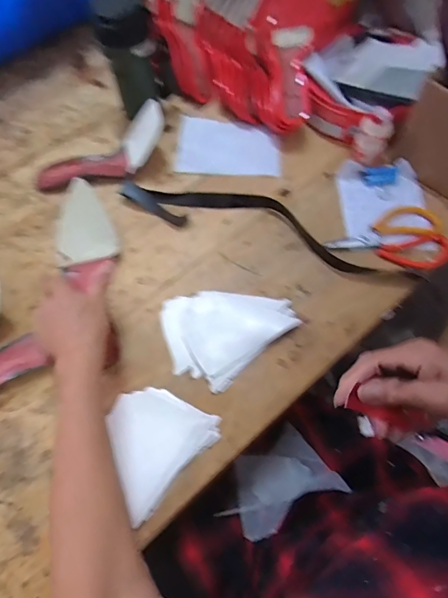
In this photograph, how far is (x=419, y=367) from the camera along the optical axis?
292 millimetres

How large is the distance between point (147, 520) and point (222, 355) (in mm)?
205

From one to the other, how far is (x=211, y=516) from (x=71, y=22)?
0.977 metres

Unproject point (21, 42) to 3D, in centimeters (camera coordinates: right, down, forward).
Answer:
(-41.1, -52.0, 74.5)

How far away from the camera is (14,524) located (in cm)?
41.5

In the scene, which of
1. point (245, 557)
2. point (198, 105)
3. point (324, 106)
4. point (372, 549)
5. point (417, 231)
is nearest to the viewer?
point (372, 549)

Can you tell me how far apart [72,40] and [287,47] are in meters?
0.490

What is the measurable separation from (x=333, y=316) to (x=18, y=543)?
18.30 inches

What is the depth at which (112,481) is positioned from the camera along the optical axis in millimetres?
325

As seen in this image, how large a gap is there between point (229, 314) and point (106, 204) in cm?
28.4

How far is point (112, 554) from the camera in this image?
0.283m

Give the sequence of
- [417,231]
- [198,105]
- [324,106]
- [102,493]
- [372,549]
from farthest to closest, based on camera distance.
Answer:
1. [198,105]
2. [324,106]
3. [417,231]
4. [102,493]
5. [372,549]

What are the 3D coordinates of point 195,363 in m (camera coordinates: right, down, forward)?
(-0.037, 0.084, 0.483)

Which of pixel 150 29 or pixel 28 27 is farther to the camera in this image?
pixel 28 27

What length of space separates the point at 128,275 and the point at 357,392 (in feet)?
1.198

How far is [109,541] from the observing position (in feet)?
0.950

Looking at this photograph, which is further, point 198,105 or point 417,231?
point 198,105

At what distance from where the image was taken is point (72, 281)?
53.7 centimetres

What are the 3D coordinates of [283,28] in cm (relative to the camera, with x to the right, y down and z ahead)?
(10.8, -48.7, 66.3)

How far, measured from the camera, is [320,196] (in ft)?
1.948

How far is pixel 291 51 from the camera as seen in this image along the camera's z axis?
0.640 meters

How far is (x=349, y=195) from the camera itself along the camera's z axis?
608mm

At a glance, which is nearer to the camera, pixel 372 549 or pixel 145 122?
pixel 372 549
